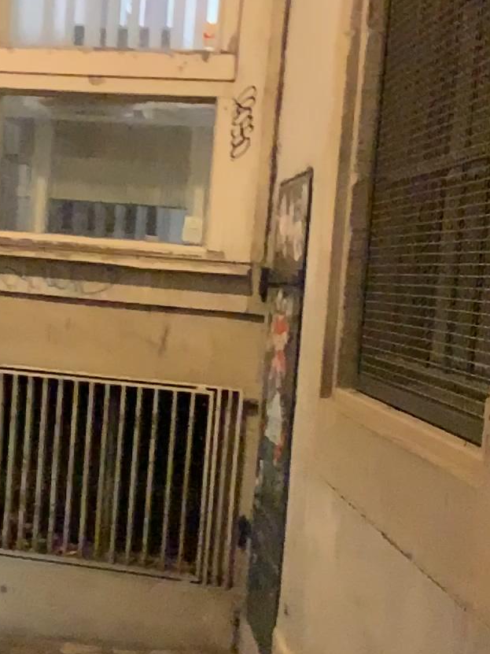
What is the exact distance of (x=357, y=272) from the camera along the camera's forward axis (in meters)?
2.52

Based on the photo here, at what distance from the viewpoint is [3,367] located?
3880mm

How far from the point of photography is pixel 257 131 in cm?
356

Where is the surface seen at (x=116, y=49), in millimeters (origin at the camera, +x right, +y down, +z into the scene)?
(-436, -935, 4197)

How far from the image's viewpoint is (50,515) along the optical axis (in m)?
3.90

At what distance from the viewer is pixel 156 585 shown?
12.5 ft

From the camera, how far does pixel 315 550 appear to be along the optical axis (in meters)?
2.57

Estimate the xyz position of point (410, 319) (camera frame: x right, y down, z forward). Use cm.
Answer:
(30, -1, 222)

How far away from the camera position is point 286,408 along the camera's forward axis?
3.15m

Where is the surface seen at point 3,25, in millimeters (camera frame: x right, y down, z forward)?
(-775, -967, 3997)

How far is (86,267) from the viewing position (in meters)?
3.80

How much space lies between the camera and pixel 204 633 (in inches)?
147
